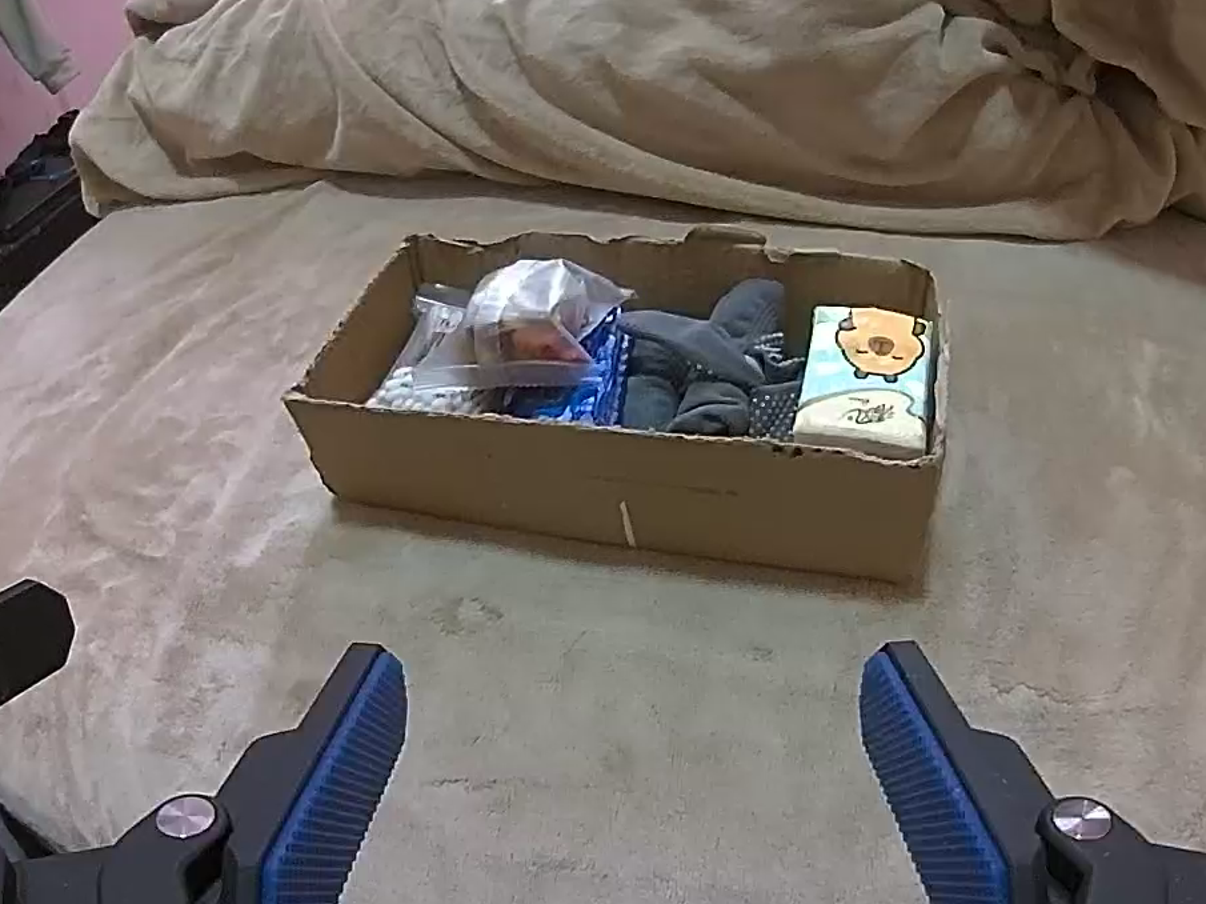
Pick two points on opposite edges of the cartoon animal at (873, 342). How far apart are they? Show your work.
Real span ≈ 3.3 cm
Edge pixels: (837, 337), (924, 351)
Span in the image = √((924 − 837)² + (351 − 337)²) = 88 px
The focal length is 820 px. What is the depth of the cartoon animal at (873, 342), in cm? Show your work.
Depth = focal length × real span / span in the image = 820 × 3.3 / 88 = 30.8 cm
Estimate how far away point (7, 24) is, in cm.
111.8
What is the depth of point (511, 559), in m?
0.326
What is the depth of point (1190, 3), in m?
0.329
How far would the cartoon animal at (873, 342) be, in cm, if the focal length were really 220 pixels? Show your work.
Depth = focal length × real span / span in the image = 220 × 3.3 / 88 = 8.2 cm
